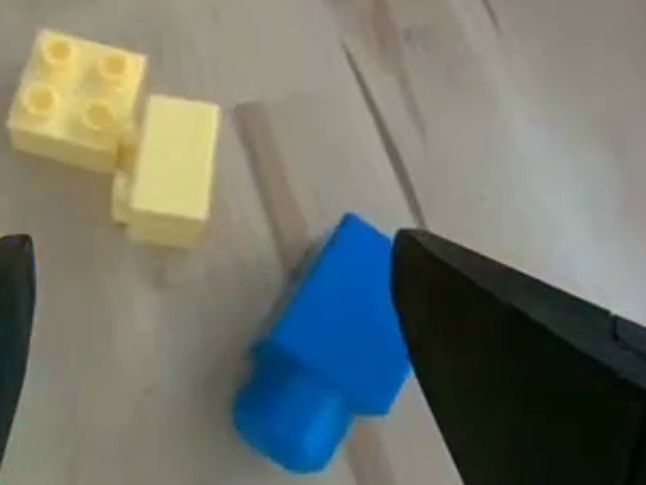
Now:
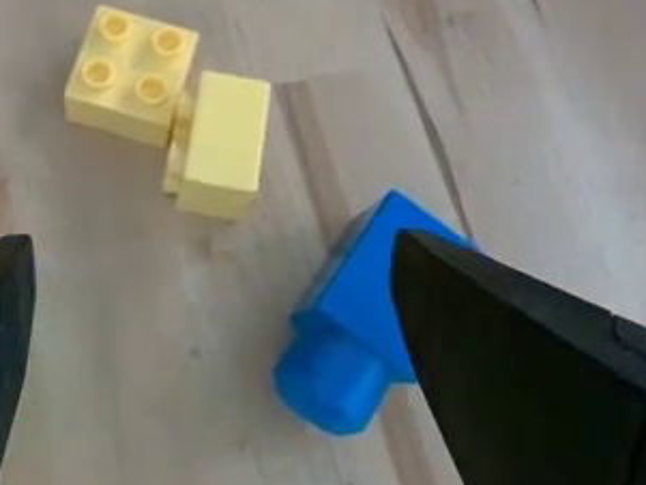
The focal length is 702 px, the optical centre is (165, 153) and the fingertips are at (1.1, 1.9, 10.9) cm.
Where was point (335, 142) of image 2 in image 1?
[292, 165]
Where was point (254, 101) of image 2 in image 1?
[203, 125]
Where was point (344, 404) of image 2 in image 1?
[305, 441]
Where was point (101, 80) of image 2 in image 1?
[45, 108]
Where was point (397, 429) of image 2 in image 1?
[364, 464]
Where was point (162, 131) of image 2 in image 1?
[109, 159]
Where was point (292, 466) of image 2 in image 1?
out of view
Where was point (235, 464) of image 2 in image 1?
out of view
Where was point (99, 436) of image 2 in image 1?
[52, 481]
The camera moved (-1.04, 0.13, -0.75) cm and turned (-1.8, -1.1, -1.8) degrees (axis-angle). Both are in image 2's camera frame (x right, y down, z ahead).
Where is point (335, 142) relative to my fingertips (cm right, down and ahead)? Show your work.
Same point in image 1: (292, 165)
Lens distortion: small
Without the rotation = (292, 165) rotated by (1.8, 1.1, 1.8) degrees = (306, 147)
Shift in x = 306 - 335 = -29 px
Pixels from centre = 306 - 165 = 141 px
Depth = (focal length * move right - pixels from centre * move ahead) / shift = (702 * (-1.04) - 141 * (-0.75)) / (-29) = (-730.08 - (-105.75)) / (-29) = -624.33 / (-29) = 21.5 cm
Right of the camera = (x - centre x) * depth / focal length = (335 - 165) * 21.5 / 702 = 5.2 cm
Down from the camera = (y - centre y) * depth / focal length = (142 - 153) * 21.5 / 702 = -0.3 cm
Offset = (right, down, depth) - fingertips = (5.2, -0.3, 21.5) - (1.1, 1.9, 10.9) = (4.1, -2.2, 10.6) cm
Between the fingers? no
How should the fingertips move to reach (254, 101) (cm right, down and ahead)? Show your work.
Same point in image 1: (203, 125)
Lens distortion: small
Without the rotation = (203, 125) rotated by (1.8, 1.1, 1.8) degrees = (218, 104)
Shift in x = 218 - 254 = -36 px
Pixels from centre = 218 - 165 = 53 px
Depth = (focal length * move right - pixels from centre * move ahead) / shift = (702 * (-1.04) - 53 * (-0.75)) / (-36) = (-730.08 - (-39.75)) / (-36) = -690.33 / (-36) = 19.2 cm
Right of the camera = (x - centre x) * depth / focal length = (254 - 165) * 19.2 / 702 = 2.4 cm
Down from the camera = (y - centre y) * depth / focal length = (101 - 153) * 19.2 / 702 = -1.4 cm
Offset = (right, down, depth) - fingertips = (2.4, -1.4, 19.2) - (1.1, 1.9, 10.9) = (1.3, -3.3, 8.3) cm
Between the fingers? no
